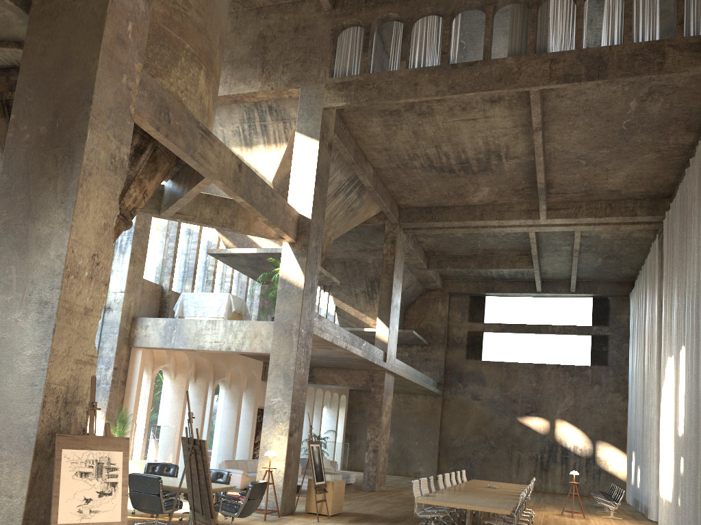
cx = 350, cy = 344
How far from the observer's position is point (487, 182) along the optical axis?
17565mm

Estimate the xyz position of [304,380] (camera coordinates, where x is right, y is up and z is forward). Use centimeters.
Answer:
(-99, -79, 1286)

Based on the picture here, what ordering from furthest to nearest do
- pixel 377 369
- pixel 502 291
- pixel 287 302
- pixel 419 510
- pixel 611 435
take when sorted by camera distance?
1. pixel 502 291
2. pixel 611 435
3. pixel 377 369
4. pixel 287 302
5. pixel 419 510

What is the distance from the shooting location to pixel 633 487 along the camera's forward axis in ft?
71.2

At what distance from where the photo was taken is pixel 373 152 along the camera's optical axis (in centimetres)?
1635

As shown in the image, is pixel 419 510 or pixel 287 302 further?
pixel 287 302

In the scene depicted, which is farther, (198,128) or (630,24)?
(630,24)

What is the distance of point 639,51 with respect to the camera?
11221 millimetres

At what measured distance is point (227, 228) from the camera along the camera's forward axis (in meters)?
12.4

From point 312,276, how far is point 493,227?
8.97 m

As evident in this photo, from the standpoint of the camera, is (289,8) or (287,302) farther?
(289,8)

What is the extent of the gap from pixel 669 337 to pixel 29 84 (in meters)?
15.1

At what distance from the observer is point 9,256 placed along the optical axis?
6.11 metres

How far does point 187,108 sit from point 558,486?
22500mm

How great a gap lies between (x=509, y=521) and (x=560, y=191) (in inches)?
421

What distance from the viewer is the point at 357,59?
533 inches

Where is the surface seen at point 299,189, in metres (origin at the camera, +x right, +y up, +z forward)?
(-1.11, 3.36, 13.09)

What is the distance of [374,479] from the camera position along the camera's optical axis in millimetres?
18914

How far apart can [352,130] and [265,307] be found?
306 inches

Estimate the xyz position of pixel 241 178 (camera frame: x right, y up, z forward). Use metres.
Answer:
(-1.92, 2.92, 10.63)

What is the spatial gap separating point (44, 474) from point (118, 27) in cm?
468

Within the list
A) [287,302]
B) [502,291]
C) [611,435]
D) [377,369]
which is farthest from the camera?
[502,291]

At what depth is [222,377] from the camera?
18.0 meters
